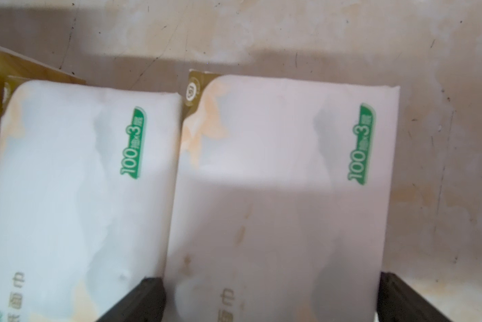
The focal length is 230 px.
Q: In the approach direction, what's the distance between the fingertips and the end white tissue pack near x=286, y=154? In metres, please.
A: ~0.019 m
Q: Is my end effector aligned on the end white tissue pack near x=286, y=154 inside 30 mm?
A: nope
